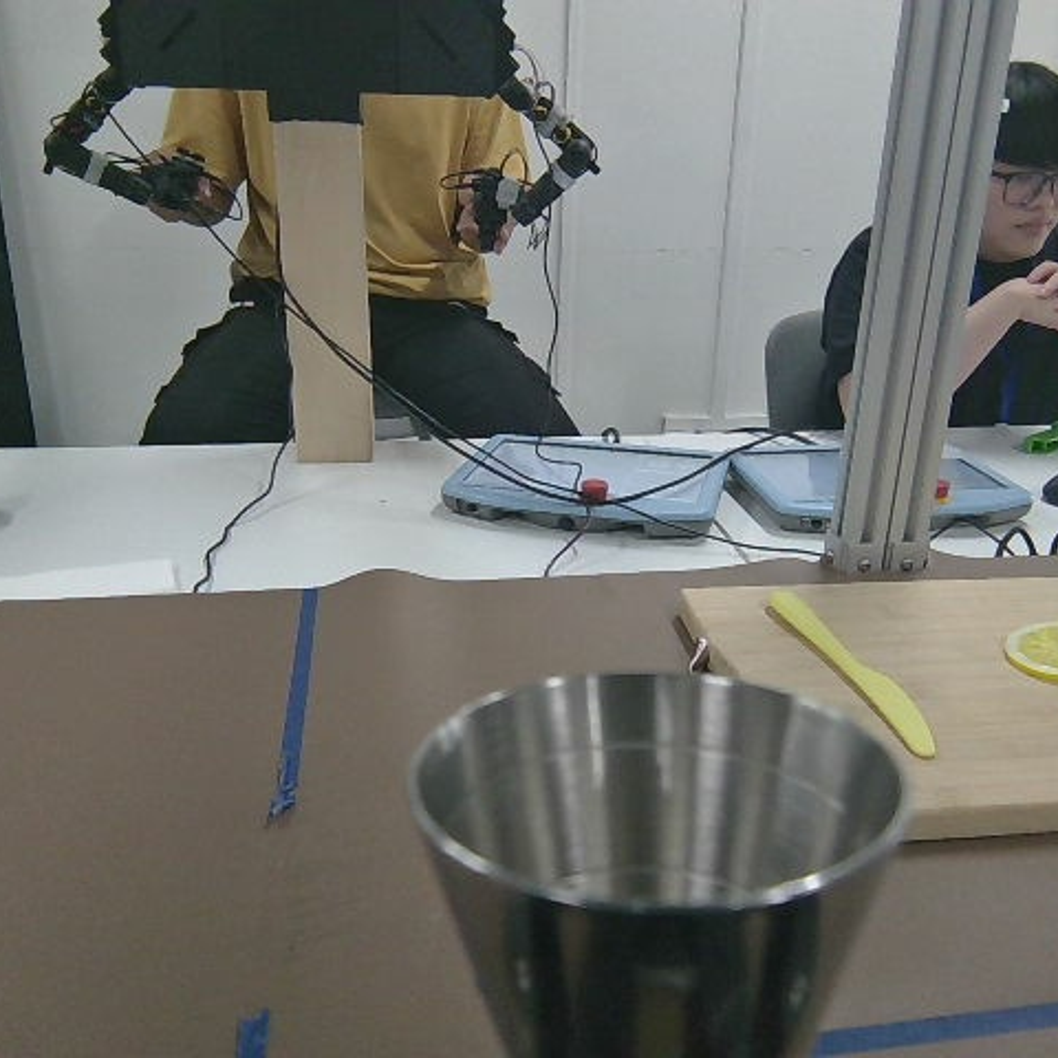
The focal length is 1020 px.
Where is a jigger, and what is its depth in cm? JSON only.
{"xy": [662, 849], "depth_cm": 18.5}
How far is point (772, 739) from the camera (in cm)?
18.1
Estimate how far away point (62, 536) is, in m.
1.035
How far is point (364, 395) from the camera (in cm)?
124.8
